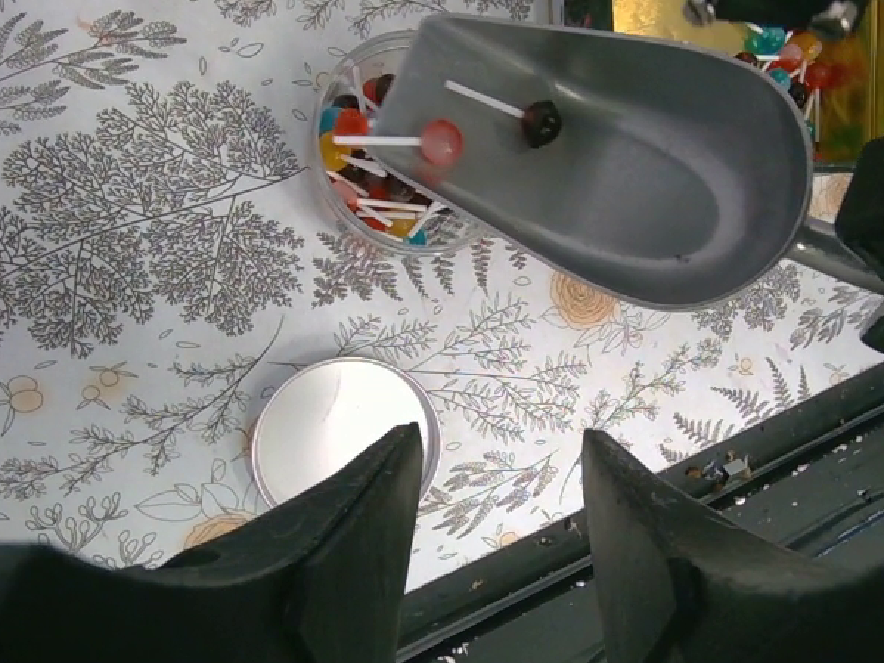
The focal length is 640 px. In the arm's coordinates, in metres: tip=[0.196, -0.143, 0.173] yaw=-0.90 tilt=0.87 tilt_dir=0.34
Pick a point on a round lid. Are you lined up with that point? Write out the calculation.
Round lid: at (349, 397)
Going straight down, the gripper lands at: (377, 378)
Offset right in the picture ≈ -0.013 m
Offset up in the picture ≈ -0.009 m
Picture right, in the arm's axes = (cos(yaw), sin(yaw)) = (cos(-0.90), sin(-0.90)) = (0.622, -0.783)
Picture up, in the arm's axes = (-sin(yaw), cos(yaw)) = (0.783, 0.622)
Move = offset right × picture right + offset up × picture up = -0.013 × (0.622, -0.783) + (-0.009) × (0.783, 0.622) = (-0.015, 0.005) m
Target = tip + move = (0.196, -0.143) + (-0.015, 0.005) = (0.181, -0.138) m
Distance to move = √((-0.015)² + 0.005²) = 0.016 m
Lined up (within 0.02 m)? 0.016 < 0.02, so yes
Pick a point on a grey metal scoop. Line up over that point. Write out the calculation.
Grey metal scoop: at (657, 203)
Going straight down, the gripper lands at: (377, 378)
Offset right in the picture ≈ 0.080 m
Offset up in the picture ≈ 0.070 m
Picture right, in the arm's axes = (cos(yaw), sin(yaw)) = (cos(-0.90), sin(-0.90)) = (0.622, -0.783)
Picture up, in the arm's axes = (-sin(yaw), cos(yaw)) = (0.783, 0.622)
Move = offset right × picture right + offset up × picture up = 0.080 × (0.622, -0.783) + 0.070 × (0.783, 0.622) = (0.105, -0.019) m
Target = tip + move = (0.196, -0.143) + (0.105, -0.019) = (0.301, -0.162) m
Distance to move = √(0.105² + (-0.019)²) = 0.107 m
Lined up before moving (within 0.02 m)? 0.107 ≥ 0.02, so no
